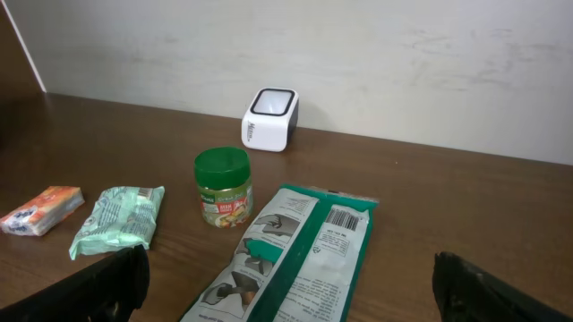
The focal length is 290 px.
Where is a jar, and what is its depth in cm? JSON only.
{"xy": [221, 162], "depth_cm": 34.0}
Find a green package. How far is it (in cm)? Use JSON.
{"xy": [118, 227], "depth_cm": 31.6}
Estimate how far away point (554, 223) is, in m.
0.374
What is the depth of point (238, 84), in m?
0.670
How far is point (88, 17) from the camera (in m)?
0.734
